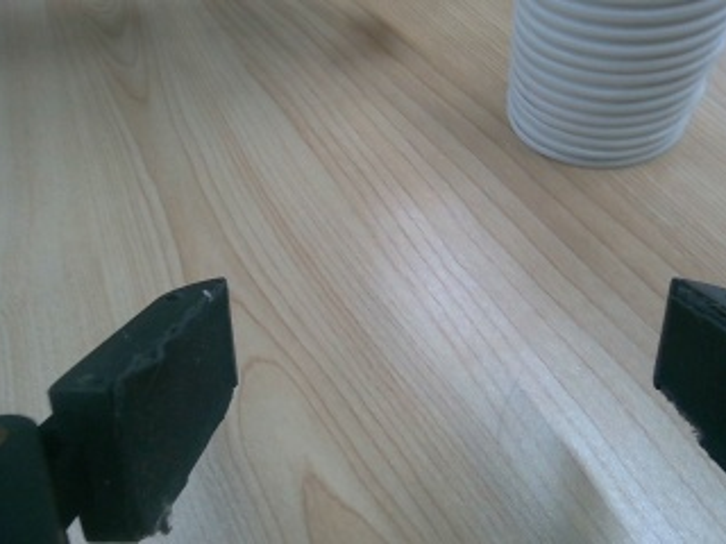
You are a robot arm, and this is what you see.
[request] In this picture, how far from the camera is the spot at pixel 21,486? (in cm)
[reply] 5.5 centimeters or so.
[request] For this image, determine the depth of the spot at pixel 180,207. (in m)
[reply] Close to 0.210 meters.
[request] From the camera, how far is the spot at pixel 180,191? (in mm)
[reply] Estimated at 216 millimeters.
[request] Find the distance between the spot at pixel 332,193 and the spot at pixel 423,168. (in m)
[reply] They're about 0.038 meters apart.
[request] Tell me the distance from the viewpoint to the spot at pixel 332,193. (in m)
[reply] It's about 0.199 meters away.
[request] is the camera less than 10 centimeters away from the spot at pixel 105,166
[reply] No
